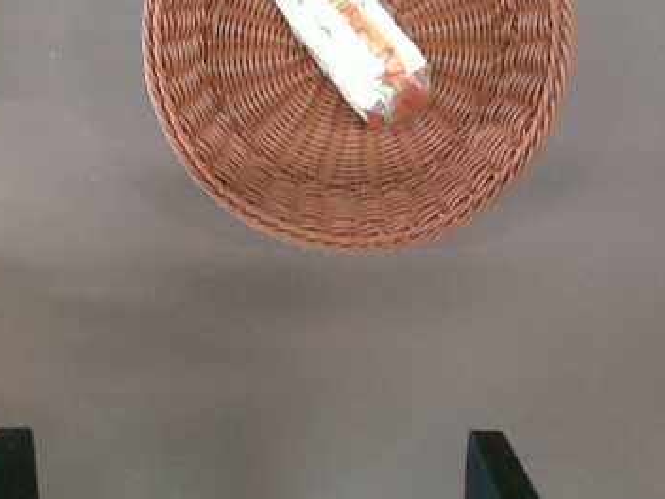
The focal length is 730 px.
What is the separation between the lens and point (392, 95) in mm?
426

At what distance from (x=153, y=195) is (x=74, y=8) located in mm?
155

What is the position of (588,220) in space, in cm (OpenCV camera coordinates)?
(20.2, -2.4, 58.4)

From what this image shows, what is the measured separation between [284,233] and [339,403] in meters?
0.183

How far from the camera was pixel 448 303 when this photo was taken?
60.9 cm

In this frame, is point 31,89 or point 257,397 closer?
point 31,89

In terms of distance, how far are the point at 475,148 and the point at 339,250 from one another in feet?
0.413

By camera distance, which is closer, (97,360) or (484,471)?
(484,471)

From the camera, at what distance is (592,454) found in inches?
25.64

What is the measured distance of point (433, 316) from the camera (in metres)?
0.613

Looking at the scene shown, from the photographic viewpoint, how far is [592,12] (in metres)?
0.532

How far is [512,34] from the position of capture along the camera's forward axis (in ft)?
1.705

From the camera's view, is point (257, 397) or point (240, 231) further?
point (257, 397)

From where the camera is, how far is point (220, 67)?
539 millimetres

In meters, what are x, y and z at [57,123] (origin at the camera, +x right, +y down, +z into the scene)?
(-0.217, -0.099, 0.567)

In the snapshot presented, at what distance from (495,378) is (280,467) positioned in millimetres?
205

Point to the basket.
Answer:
(250, 152)

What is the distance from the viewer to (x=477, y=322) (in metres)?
0.613
